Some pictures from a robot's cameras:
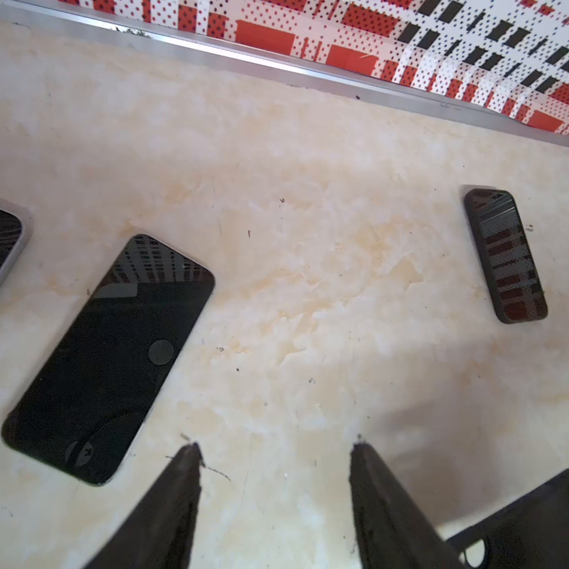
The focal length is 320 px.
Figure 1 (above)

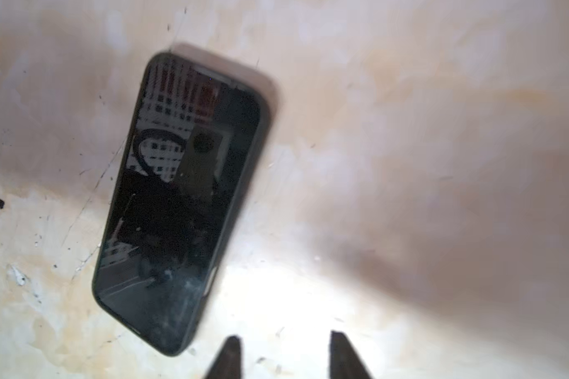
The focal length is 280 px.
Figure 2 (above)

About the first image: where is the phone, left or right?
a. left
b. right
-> a.
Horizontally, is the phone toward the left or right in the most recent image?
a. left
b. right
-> a.
